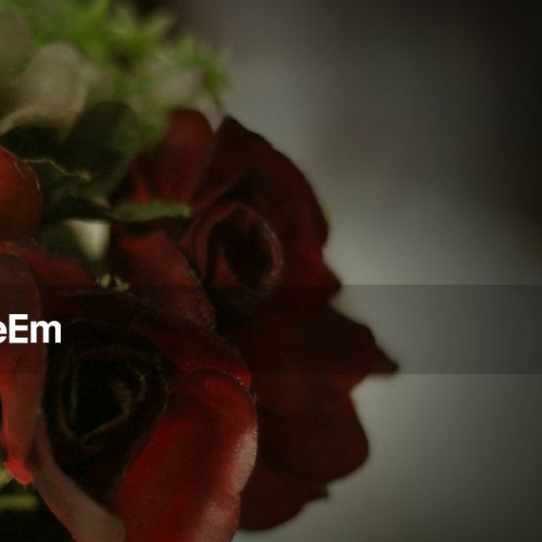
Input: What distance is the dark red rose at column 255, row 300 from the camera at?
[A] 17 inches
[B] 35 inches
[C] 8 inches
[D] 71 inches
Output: [C] 8 inches
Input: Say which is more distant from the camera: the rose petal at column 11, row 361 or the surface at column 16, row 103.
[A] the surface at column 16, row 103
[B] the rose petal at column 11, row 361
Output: [A] the surface at column 16, row 103
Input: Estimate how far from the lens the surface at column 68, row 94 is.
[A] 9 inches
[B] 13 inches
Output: [A] 9 inches
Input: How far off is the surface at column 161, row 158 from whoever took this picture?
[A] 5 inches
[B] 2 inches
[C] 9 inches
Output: [C] 9 inches
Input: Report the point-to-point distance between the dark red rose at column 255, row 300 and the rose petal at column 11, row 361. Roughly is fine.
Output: 2 inches
